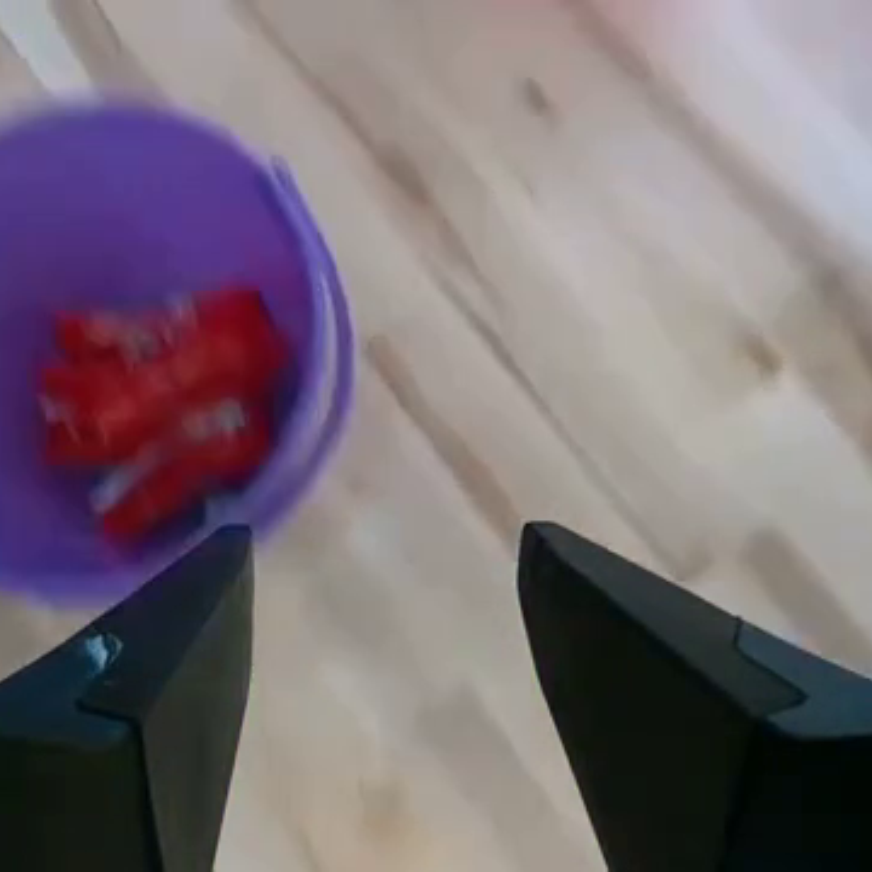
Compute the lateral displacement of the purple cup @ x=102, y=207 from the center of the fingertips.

9.0 cm left.

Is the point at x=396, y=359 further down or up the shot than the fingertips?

Up.

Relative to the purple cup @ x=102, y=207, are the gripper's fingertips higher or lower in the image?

Lower.

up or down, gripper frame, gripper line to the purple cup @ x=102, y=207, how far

3.3 cm up.

